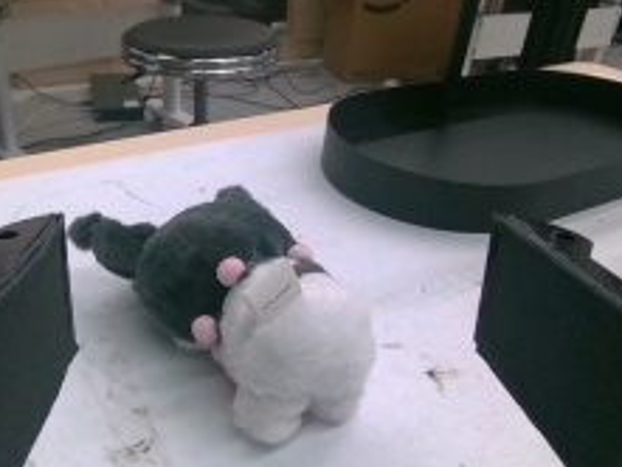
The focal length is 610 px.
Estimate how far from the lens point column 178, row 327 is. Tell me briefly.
About 22.2 centimetres.

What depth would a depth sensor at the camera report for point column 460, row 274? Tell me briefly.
I'd estimate 31.7 centimetres.

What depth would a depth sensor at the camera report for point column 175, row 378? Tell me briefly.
Somewhere near 23.1 centimetres.

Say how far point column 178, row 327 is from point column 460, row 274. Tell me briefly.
Roughly 15.5 centimetres in a straight line.

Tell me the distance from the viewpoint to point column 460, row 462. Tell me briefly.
Approximately 21.5 centimetres.

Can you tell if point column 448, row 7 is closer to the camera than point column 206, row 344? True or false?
false

